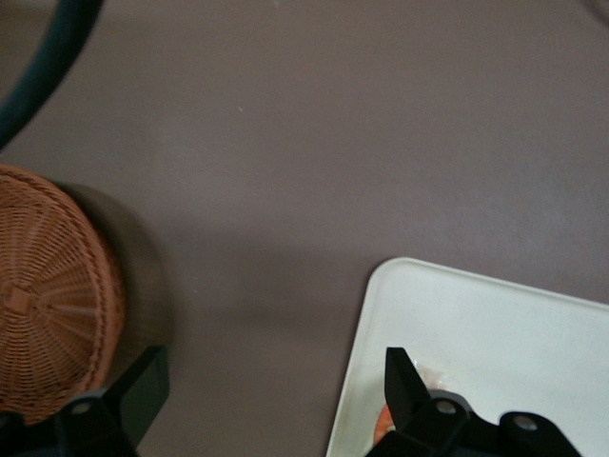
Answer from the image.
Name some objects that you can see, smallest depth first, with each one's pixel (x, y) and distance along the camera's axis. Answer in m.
1. white plastic tray: [501, 346]; 0.338 m
2. brown wicker basket: [62, 297]; 0.400 m

